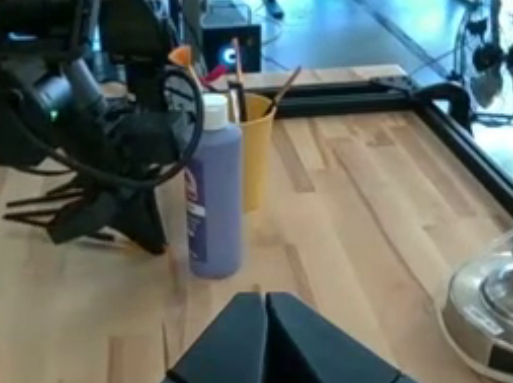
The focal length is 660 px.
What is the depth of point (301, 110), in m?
0.91
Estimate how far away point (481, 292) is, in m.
0.51
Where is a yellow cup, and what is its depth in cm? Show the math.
Pixel: (260, 155)
Edge pixels: (249, 212), (258, 96)
Span in the image = √((258 − 249)² + (212 − 96)²) = 116 px
True span ≈ 12.0 cm
Distance from the camera = focal length × true span / span in the image = 660 × 12.0 / 116 = 68.3 cm
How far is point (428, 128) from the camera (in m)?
0.85
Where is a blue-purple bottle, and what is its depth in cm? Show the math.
Pixel: (213, 171)
Edge pixels: (187, 185), (242, 185)
Span in the image = 242 − 187 = 55 px
True span ≈ 4.8 cm
Distance from the camera = focal length × true span / span in the image = 660 × 4.8 / 55 = 57.6 cm
